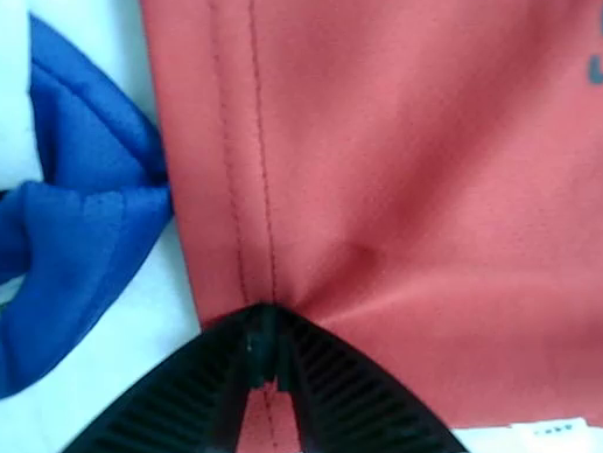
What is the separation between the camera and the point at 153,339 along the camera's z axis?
12.5 centimetres

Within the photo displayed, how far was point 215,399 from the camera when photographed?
0.303 ft

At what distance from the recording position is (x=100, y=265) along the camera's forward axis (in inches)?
3.80

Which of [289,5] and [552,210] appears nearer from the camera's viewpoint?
[289,5]

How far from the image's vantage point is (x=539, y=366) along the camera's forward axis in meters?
0.133

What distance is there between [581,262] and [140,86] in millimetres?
103

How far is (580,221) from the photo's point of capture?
118mm

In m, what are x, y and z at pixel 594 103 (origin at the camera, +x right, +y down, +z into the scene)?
(0.059, -0.025, 0.107)

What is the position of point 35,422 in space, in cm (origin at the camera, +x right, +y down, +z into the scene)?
(-6.8, 5.0, 13.5)

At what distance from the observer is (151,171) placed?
4.01 inches

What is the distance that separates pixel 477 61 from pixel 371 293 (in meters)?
0.053

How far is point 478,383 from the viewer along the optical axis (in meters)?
0.132

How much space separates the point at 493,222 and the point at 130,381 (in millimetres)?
94

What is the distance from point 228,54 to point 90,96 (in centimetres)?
2.5

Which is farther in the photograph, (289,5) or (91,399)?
(91,399)

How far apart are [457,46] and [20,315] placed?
0.312ft

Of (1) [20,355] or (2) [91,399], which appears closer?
(1) [20,355]

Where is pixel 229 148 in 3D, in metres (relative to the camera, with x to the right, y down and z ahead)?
(-0.014, -0.015, 0.102)

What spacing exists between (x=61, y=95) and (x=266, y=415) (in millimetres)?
86

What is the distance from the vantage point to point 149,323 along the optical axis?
0.403 ft

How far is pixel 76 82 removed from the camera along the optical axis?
0.092m
